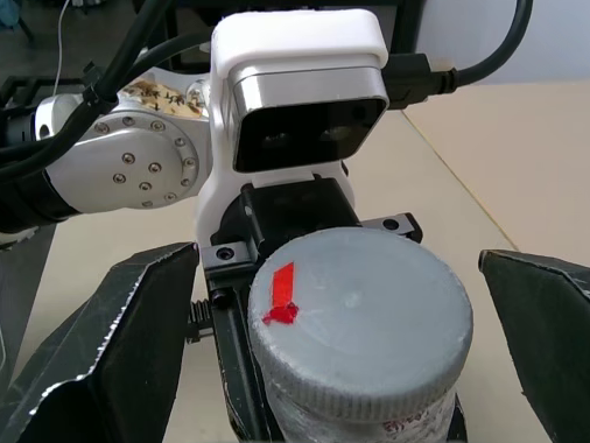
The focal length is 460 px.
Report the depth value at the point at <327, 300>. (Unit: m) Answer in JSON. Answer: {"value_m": 0.097}
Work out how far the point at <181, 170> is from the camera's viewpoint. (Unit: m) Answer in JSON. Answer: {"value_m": 0.210}
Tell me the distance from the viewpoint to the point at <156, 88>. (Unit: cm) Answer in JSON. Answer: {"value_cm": 20.4}
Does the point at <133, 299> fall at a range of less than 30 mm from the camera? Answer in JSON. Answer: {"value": false}
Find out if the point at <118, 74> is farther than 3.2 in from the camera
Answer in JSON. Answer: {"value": true}
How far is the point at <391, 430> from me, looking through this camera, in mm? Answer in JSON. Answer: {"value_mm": 87}
